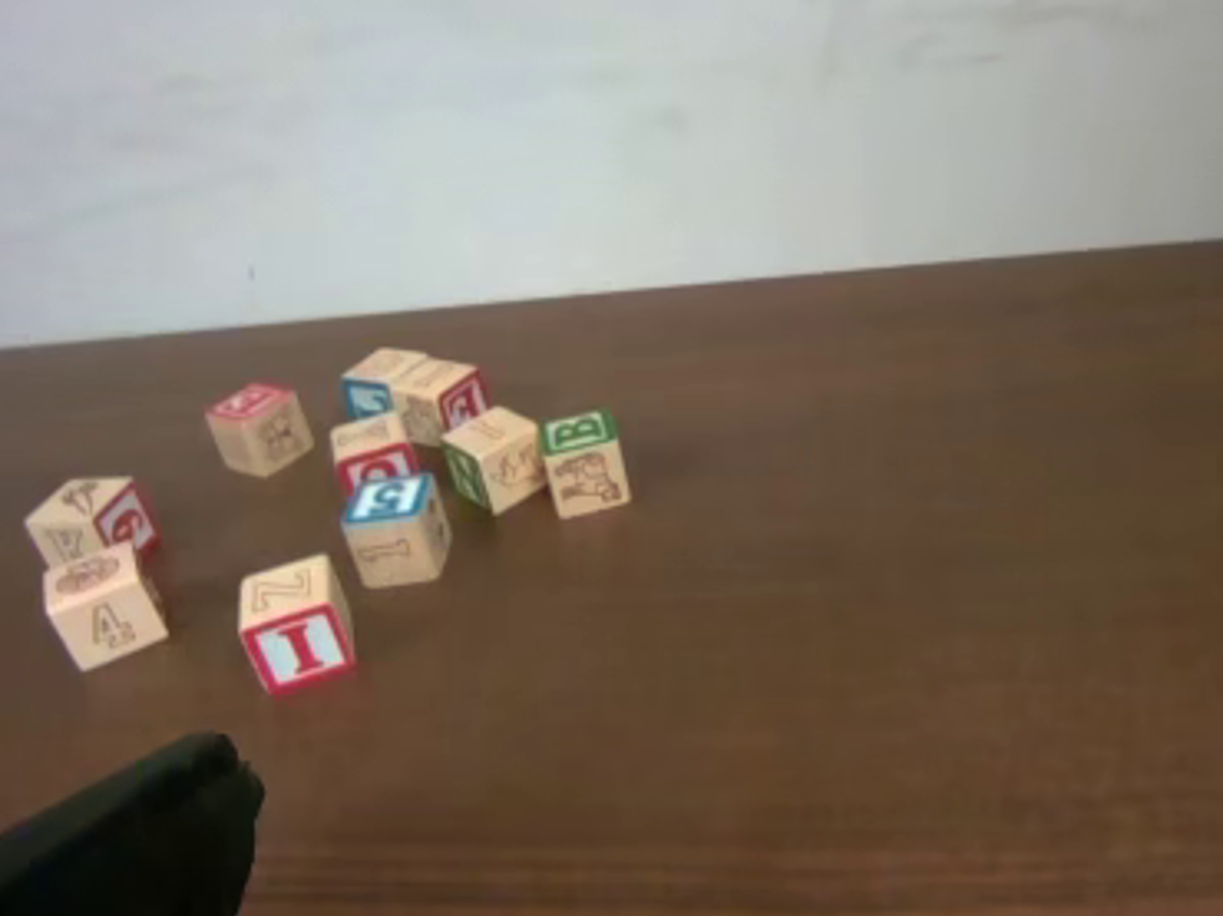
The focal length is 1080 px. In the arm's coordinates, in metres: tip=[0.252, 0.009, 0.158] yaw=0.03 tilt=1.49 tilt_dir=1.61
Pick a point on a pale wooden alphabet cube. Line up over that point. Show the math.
Pale wooden alphabet cube: at (494, 458)
Going straight down, the gripper lands: below the picture
Error right in the picture ≈ -0.127 m
Error up in the picture ≈ 0.301 m
Picture right, in the arm's axes = (cos(yaw), sin(yaw)) = (cos(0.03), sin(0.03)) = (1.000, 0.030)
Picture up, in the arm's axes = (-sin(yaw), cos(yaw)) = (-0.030, 1.000)
Move = error right × picture right + error up × picture up = -0.127 × (1.000, 0.030) + 0.301 × (-0.030, 1.000) = (-0.136, 0.297) m
New position = tip + move = (0.252, 0.009) + (-0.136, 0.297) = (0.116, 0.306) m
Distance to move = √((-0.136)² + 0.297²) = 0.327 m
Already lined up (within 0.02 m)? 0.327 ≥ 0.02, so no
